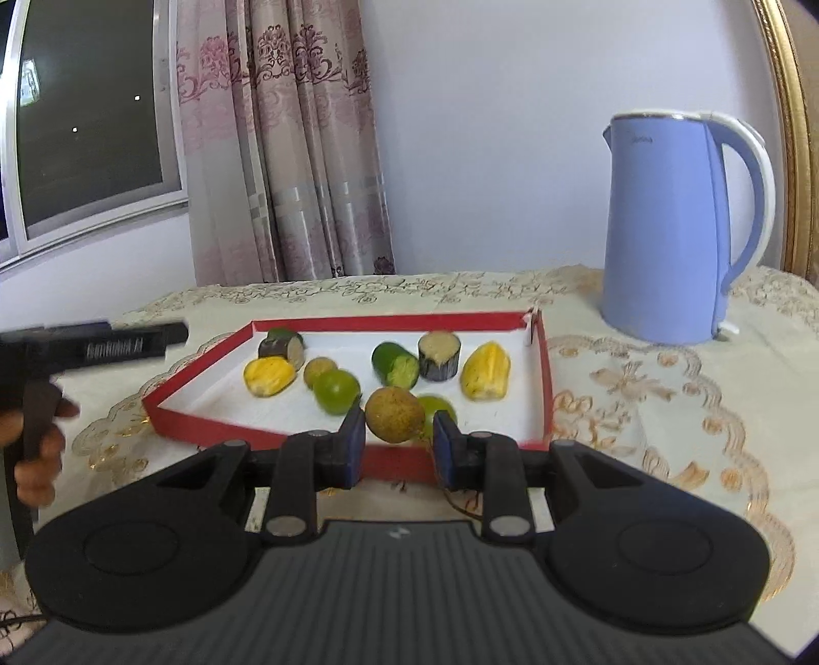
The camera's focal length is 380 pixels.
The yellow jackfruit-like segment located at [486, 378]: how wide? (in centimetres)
About 3.7 cm.
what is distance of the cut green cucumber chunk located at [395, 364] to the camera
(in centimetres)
About 29.6 cm.
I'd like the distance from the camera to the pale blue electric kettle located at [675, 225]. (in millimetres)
About 277 mm.
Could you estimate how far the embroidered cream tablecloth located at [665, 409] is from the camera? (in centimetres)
About 22.5 cm.
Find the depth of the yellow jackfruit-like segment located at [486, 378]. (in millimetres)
About 271 mm.
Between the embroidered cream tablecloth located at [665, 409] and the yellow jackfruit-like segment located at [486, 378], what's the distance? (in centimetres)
About 14.2 cm.
